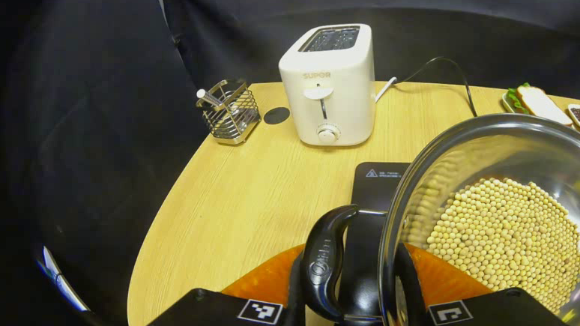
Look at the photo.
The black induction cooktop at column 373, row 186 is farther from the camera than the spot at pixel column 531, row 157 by 10.8 cm.
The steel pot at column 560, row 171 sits 12.2 cm from the camera.
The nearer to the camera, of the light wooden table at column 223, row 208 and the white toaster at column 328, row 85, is the white toaster.
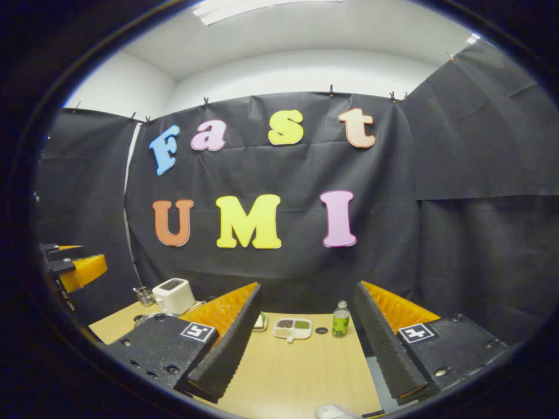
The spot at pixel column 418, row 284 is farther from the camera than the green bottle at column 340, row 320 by 19.1 cm.
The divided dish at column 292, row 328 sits 65.0 cm from the camera.
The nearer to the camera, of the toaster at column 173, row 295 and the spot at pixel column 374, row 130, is the toaster at column 173, row 295.
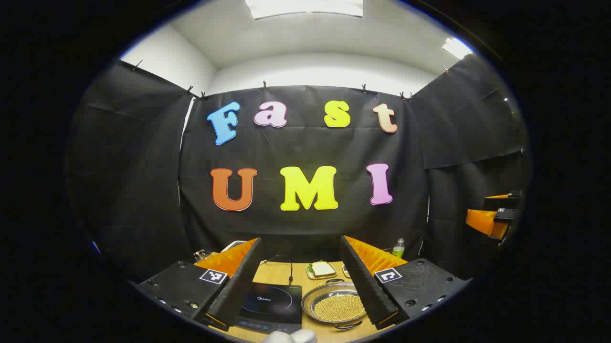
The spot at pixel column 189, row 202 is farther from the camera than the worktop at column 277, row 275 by 17.9 cm.
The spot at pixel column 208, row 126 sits 87.5 cm from the camera.
